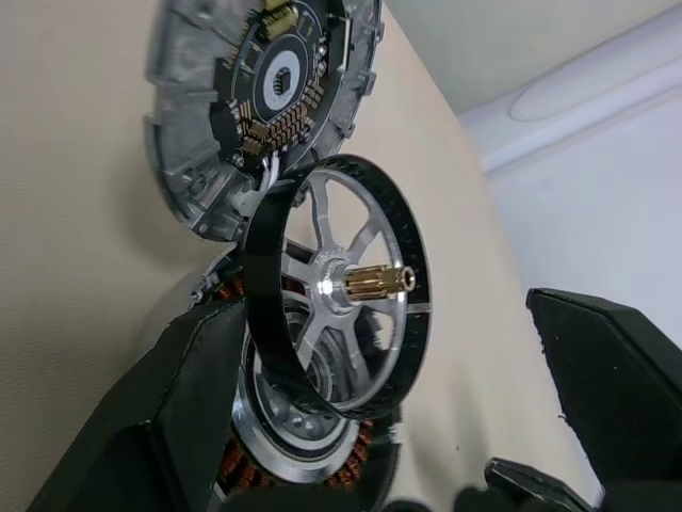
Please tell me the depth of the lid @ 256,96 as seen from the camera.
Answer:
From the lens, the lid @ 256,96 is about 11.2 cm away.
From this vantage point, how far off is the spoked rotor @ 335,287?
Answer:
In this image, the depth of the spoked rotor @ 335,287 is roughly 12.9 cm.
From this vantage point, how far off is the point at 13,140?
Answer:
From the viewpoint of this photo, the point at 13,140 is 10.9 cm away.
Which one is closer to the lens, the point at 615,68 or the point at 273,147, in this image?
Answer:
For the point at 615,68 versus the point at 273,147, closer to the camera is the point at 273,147.
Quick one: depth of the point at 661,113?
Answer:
The point at 661,113 appears at a camera distance of 82.9 cm.
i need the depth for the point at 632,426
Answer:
The camera sees the point at 632,426 at a depth of 6.8 cm.
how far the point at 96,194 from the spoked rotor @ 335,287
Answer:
As the crow flies, the point at 96,194 to the spoked rotor @ 335,287 is 7.7 cm.
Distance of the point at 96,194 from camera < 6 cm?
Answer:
no
